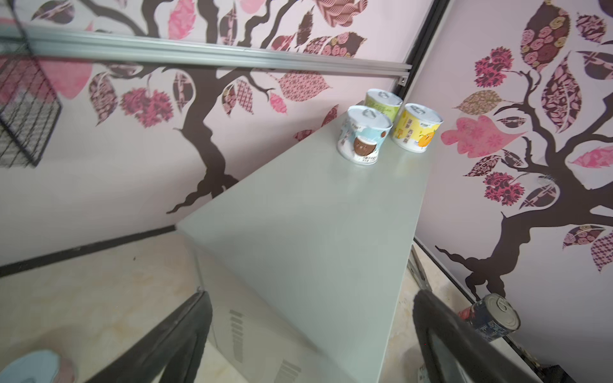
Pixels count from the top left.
The gap from the gripper tips to the short pale-lidded can at (420,121) is around 0.387 m.
